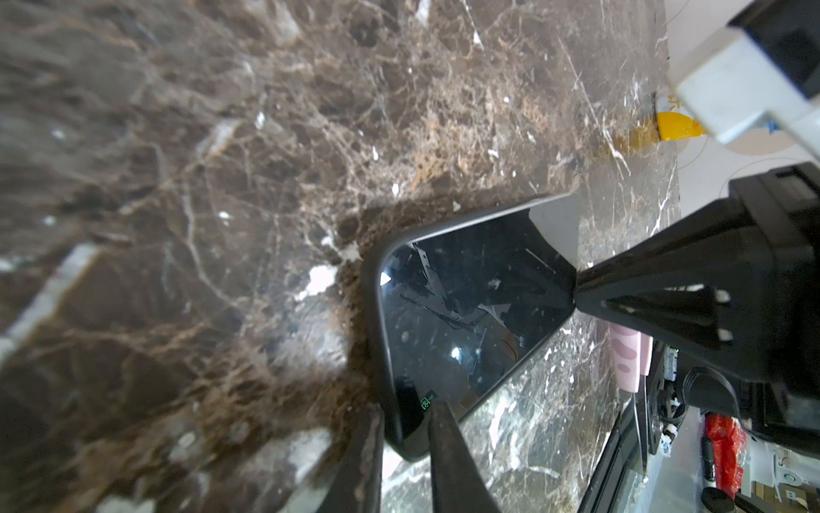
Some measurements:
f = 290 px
[request] Would you say the dark phone case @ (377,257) is less than 3.4 cm from the gripper's fingertips? Yes or no?
[reply] No.
